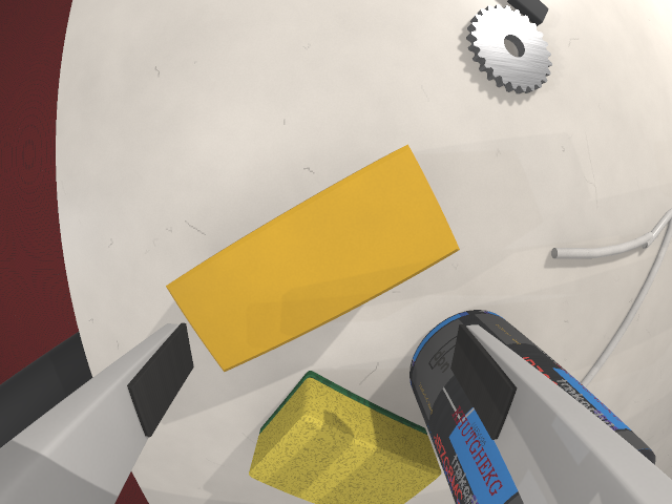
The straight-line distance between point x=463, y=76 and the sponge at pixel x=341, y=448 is 7 inches.
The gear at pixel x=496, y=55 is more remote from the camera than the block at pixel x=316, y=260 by 1 inch.
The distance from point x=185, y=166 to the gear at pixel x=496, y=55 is 7 inches.
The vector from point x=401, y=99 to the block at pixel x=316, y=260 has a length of 4 inches.
